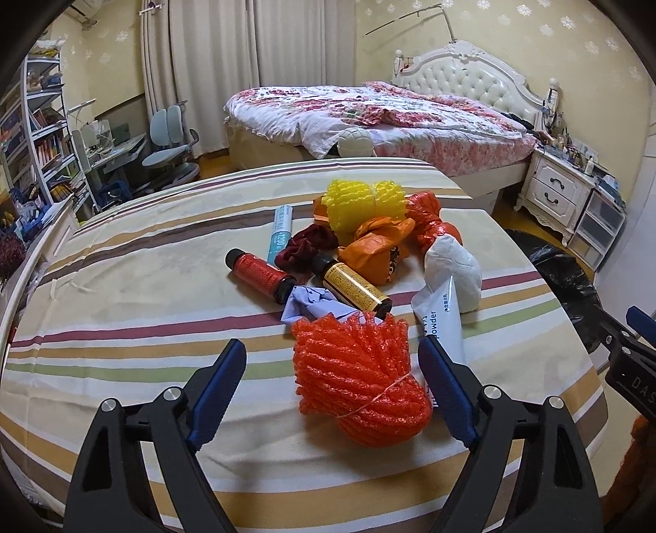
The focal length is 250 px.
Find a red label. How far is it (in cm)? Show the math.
Pixel: (260, 273)
Edges: (250, 285), (265, 262)
Size in the image = sqrt((265 - 250)^2 + (285 - 262)^2) = 27 px
Real size: about 2.1 cm
Depth = focal length * real size / size in the image = 250 * 2.1 / 27 = 19.4 cm
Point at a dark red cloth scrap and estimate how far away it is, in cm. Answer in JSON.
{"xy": [301, 250], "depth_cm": 19.6}
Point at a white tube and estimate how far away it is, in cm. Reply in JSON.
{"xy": [441, 316], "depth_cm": 14.0}
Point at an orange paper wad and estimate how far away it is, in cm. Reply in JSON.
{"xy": [373, 250], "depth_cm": 18.6}
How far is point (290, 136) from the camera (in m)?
0.68
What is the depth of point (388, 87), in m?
1.87
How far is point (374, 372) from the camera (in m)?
0.10
